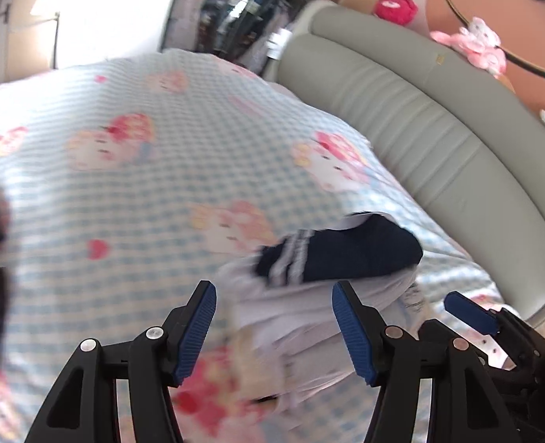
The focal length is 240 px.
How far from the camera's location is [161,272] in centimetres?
28.9

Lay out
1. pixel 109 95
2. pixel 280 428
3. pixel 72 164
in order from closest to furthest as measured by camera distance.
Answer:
pixel 280 428 → pixel 72 164 → pixel 109 95

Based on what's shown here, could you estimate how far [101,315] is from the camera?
0.22 m

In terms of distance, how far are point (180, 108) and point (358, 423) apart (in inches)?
27.87

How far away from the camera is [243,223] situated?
384 millimetres

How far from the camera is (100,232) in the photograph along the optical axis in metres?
0.29

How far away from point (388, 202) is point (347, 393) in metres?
0.41

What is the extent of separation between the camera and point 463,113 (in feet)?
1.56

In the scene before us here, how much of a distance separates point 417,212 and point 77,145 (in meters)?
0.78

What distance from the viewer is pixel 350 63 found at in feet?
2.40

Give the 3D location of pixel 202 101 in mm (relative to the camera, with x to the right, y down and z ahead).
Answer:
(-182, -314, 559)

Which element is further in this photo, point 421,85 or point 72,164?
point 421,85

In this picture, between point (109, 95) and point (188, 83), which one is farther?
point (188, 83)

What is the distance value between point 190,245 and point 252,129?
325 millimetres

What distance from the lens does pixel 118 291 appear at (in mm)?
249

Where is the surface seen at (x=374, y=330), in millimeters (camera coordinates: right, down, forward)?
(39, 41, 79)

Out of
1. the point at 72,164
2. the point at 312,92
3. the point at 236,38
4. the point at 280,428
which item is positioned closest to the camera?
the point at 280,428

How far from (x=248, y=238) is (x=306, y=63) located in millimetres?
884

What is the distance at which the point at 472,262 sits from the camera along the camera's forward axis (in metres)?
0.42

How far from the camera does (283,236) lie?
0.39m

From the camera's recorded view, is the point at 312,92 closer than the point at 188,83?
No

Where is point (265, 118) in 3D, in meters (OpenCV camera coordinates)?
(-0.018, -0.257, 0.564)

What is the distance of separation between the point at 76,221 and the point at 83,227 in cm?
1.8
